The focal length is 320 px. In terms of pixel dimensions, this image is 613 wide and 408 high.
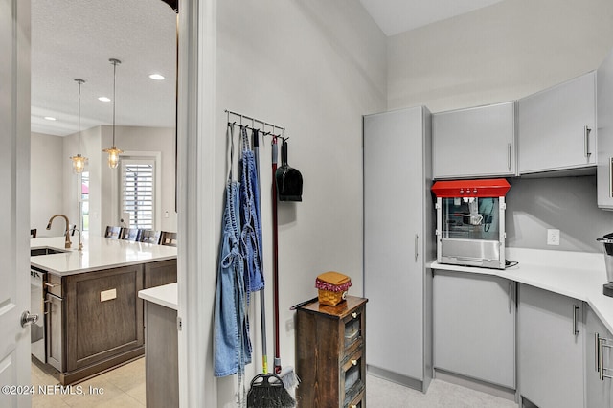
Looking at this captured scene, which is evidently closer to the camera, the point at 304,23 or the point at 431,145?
the point at 304,23

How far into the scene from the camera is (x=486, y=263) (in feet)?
8.06

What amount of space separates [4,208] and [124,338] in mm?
2442

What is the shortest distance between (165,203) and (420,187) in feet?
18.8

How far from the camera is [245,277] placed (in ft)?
4.87

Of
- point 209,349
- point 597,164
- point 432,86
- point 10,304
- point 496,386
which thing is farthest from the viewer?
point 432,86

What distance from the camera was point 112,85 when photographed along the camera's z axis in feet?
14.2

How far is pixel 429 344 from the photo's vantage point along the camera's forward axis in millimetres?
2600

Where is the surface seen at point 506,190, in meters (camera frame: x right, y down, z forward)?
(1.48, -0.10, 2.40)

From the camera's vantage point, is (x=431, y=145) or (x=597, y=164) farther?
(x=431, y=145)

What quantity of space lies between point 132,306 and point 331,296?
220cm

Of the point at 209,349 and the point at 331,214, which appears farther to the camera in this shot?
the point at 331,214

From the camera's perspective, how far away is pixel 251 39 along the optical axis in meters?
1.65

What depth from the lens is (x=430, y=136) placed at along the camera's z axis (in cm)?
270

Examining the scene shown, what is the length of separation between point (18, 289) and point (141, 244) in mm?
3300

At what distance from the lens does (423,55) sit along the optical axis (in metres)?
3.18

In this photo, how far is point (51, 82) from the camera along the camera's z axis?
419cm

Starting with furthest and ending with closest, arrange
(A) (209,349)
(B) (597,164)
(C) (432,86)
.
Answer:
1. (C) (432,86)
2. (B) (597,164)
3. (A) (209,349)

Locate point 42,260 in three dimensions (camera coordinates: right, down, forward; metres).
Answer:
(-2.47, 0.53, 3.03)

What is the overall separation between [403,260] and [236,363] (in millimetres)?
1617

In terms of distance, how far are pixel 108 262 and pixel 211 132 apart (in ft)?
7.48

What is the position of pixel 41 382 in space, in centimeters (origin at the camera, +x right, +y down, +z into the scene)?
(-219, 148, 268)

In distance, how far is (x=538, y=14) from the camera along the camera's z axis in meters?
2.66
